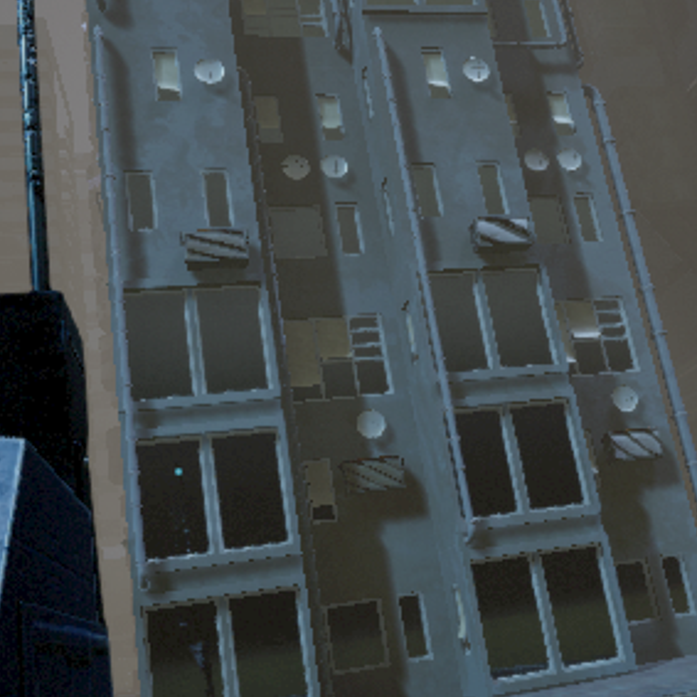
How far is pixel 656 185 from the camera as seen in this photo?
1360 inches

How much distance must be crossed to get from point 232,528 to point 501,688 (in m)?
5.70

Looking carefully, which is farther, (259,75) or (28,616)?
(259,75)

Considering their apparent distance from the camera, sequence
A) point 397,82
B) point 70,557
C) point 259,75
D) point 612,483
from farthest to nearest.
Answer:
1. point 259,75
2. point 397,82
3. point 612,483
4. point 70,557

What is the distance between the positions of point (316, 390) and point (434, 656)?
608 centimetres

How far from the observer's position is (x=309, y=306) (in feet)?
58.0

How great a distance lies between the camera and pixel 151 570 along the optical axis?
1354 centimetres

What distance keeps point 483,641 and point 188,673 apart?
210 inches

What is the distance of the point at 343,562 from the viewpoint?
15654 millimetres

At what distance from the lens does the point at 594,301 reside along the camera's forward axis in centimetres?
1901

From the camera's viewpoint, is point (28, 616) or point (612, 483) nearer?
point (28, 616)

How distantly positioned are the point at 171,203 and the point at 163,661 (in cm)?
890

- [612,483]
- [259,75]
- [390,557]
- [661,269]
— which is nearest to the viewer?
[390,557]

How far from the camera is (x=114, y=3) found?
18.0 m

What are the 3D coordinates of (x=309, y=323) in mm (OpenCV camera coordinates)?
(-858, -440, 17641)

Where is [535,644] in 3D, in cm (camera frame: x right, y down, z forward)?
(354, 564, 1428)

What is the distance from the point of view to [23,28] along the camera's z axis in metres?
4.09

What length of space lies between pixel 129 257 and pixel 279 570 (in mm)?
6769

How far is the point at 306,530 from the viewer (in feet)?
50.2

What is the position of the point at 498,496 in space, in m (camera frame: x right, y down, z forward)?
(2.98, 2.99, 15.28)

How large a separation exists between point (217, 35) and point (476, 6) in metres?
6.14

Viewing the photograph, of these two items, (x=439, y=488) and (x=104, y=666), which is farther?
(x=439, y=488)

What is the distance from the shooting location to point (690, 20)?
36487 mm
